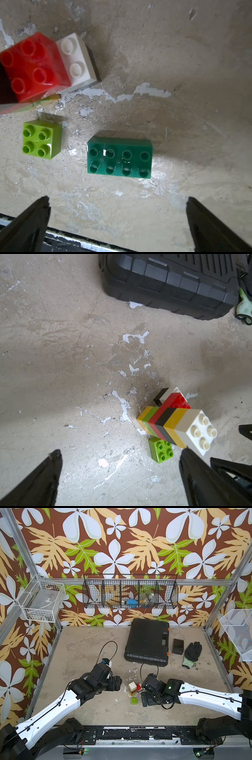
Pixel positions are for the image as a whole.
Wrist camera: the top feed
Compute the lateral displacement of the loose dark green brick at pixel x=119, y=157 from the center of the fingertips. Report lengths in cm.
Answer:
About 0.4 centimetres to the right.
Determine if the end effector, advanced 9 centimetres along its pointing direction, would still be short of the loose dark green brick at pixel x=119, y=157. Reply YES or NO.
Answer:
NO
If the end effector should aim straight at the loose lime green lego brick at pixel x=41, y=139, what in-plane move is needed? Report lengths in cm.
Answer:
7.3 centimetres to the left and 1.4 centimetres up, then it's aligned.
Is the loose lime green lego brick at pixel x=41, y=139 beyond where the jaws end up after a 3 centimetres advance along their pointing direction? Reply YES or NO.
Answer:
YES
